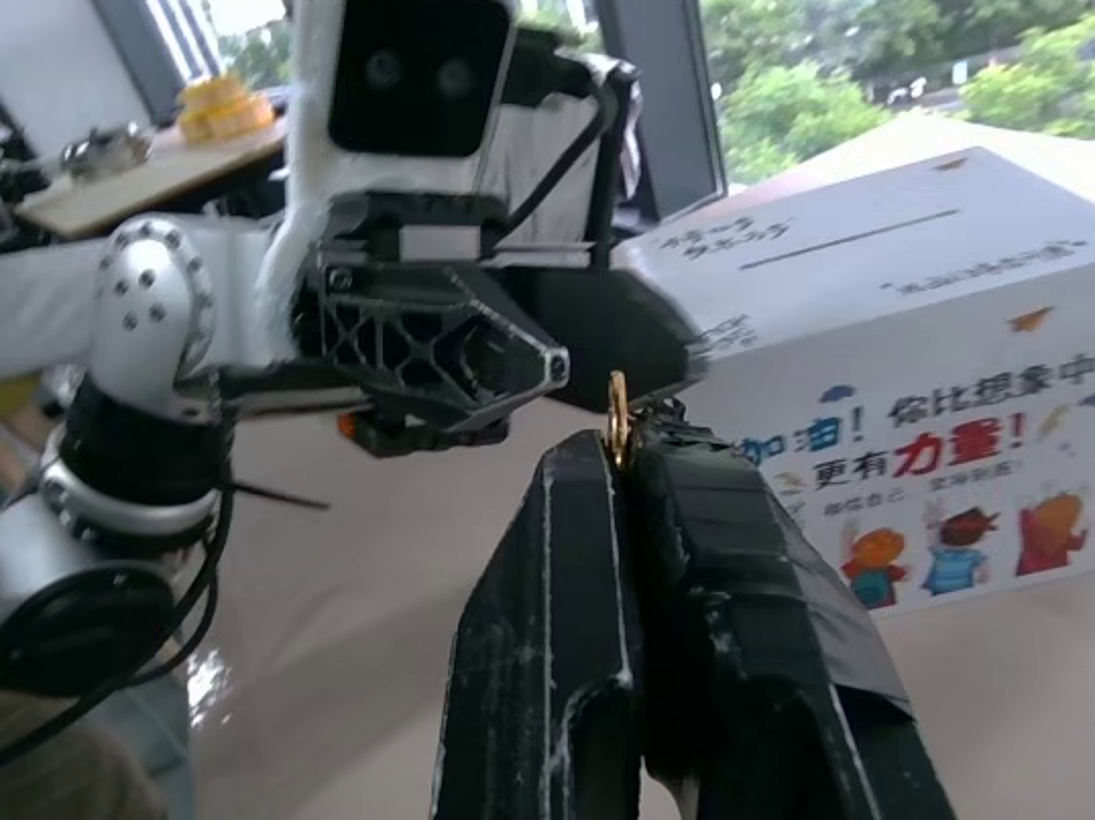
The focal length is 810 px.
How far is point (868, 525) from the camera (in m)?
0.32
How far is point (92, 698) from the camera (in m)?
0.32
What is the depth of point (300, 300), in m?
0.19
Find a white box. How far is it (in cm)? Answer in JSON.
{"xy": [927, 330], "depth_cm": 28.0}
